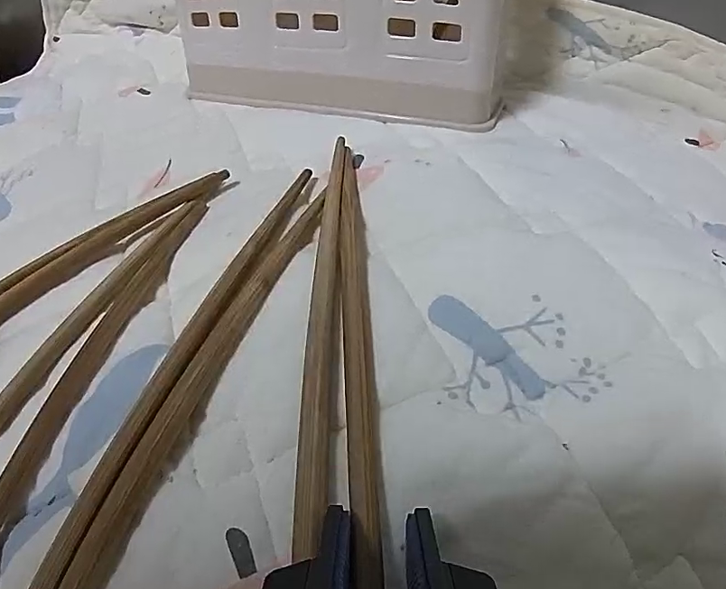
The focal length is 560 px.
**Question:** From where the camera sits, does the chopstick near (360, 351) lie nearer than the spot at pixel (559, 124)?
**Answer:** yes

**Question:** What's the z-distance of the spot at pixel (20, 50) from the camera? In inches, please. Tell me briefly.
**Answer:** The spot at pixel (20, 50) sits 18.1 inches from the camera.

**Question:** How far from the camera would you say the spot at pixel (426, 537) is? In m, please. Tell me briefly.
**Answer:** Measured from the camera, the spot at pixel (426, 537) is 0.102 meters away.

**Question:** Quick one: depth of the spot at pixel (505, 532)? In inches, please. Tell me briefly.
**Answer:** In this image, the depth of the spot at pixel (505, 532) is roughly 4.7 inches.

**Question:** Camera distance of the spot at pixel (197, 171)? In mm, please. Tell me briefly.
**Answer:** The spot at pixel (197, 171) lies at roughly 252 millimeters from the camera.

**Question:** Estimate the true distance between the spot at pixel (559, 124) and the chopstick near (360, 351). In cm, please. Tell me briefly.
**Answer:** Straight-line distance, the spot at pixel (559, 124) to the chopstick near (360, 351): 20.8 centimeters.

